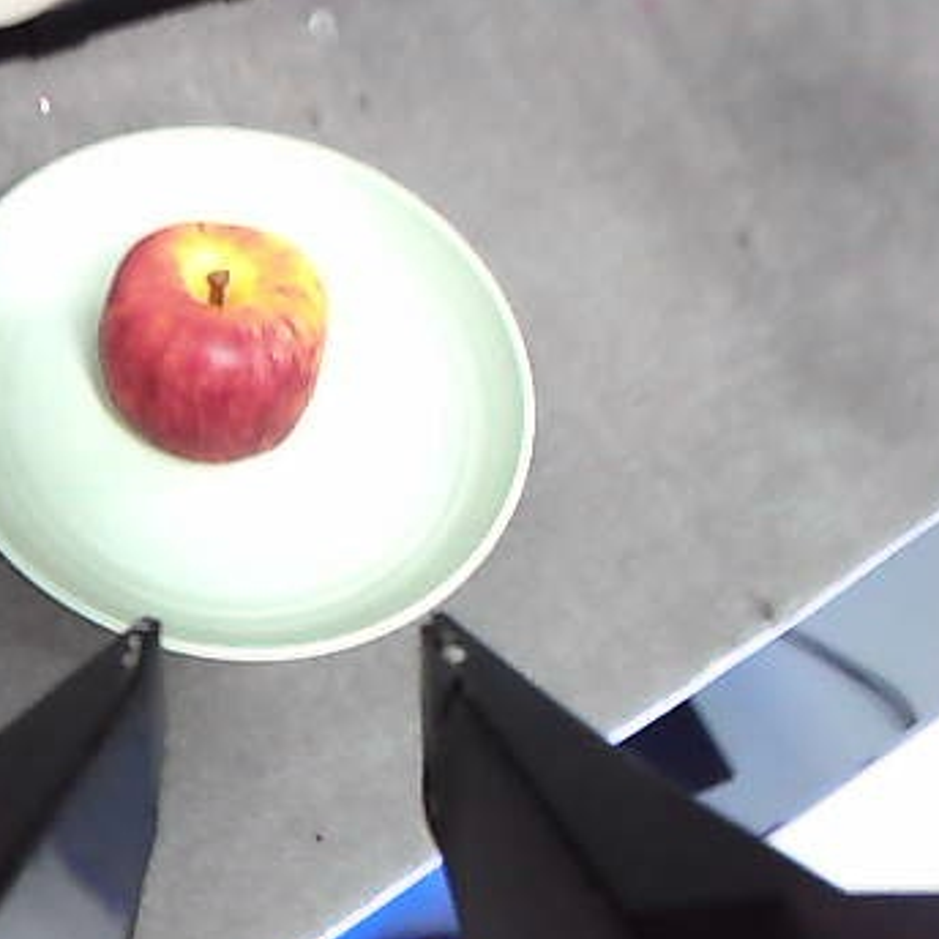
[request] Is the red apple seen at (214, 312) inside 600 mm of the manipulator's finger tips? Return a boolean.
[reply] true
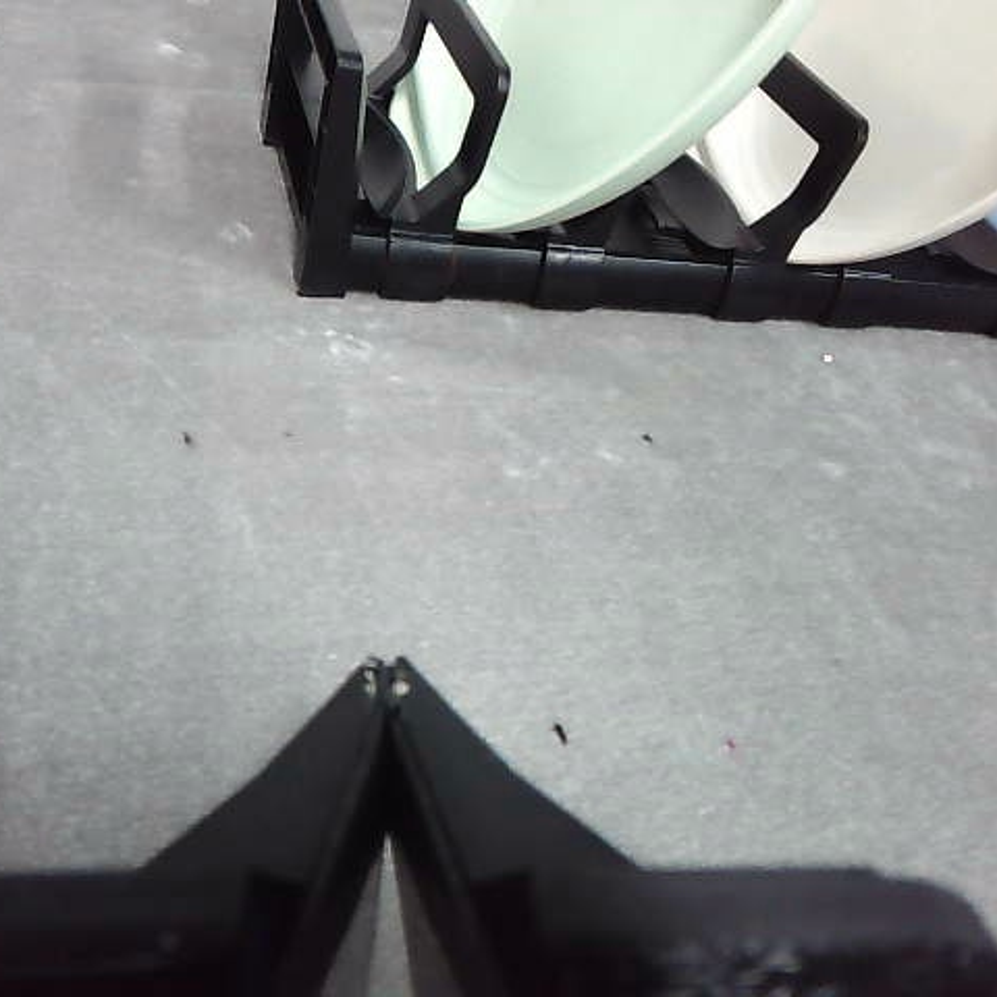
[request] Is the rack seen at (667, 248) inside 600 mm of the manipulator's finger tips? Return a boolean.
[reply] true
